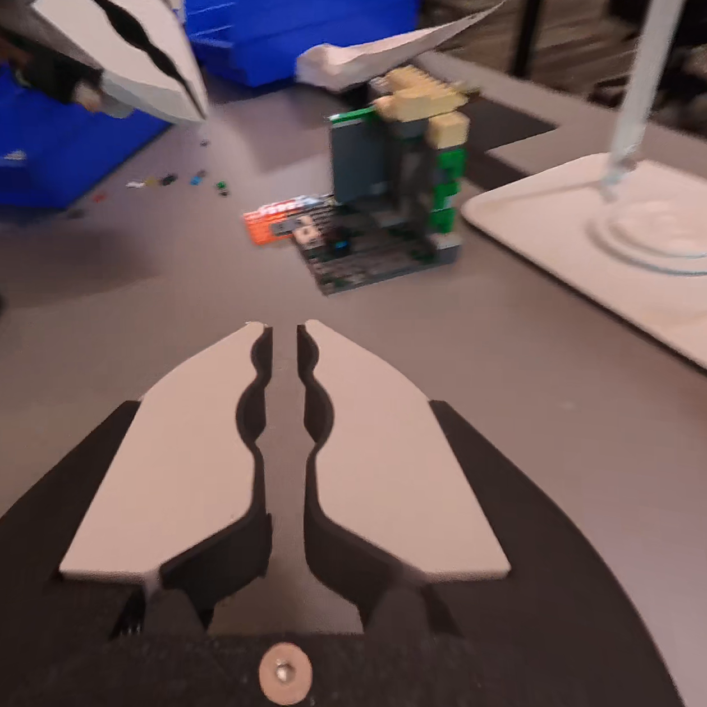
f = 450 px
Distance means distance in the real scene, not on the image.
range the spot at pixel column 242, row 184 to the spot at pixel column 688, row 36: 207.1cm.
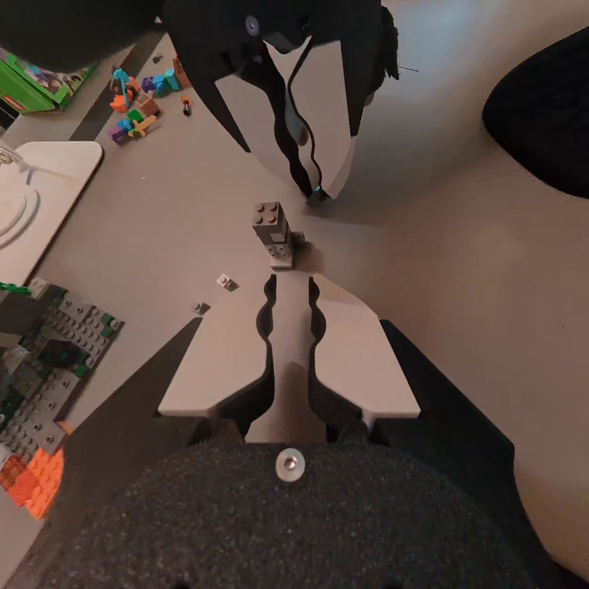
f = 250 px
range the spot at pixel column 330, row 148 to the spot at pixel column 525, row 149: 13.5cm.
